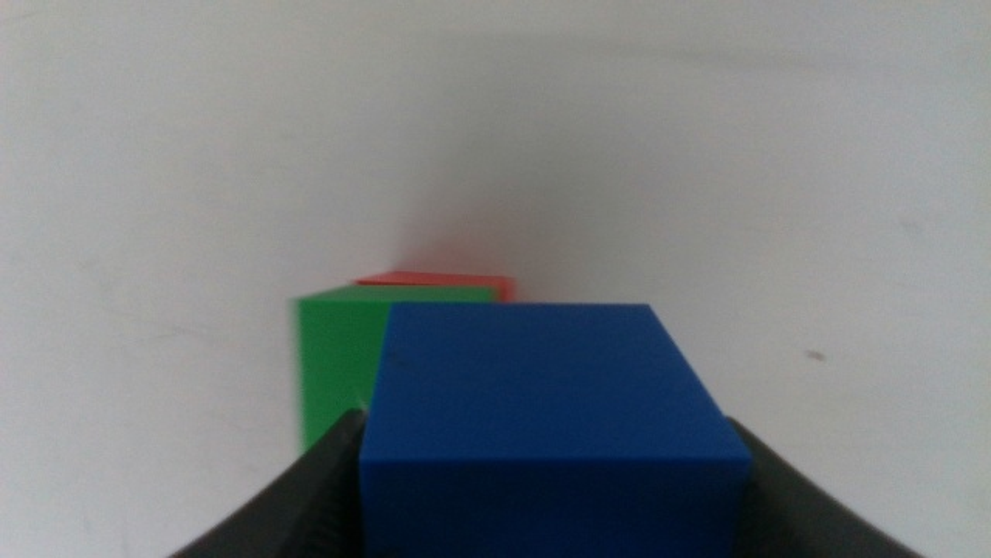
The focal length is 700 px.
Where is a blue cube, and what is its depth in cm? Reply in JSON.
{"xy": [552, 448], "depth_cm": 9.2}
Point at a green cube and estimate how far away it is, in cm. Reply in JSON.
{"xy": [342, 315], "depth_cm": 17.7}
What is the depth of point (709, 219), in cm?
27.0
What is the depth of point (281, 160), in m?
0.279
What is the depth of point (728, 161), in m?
0.268
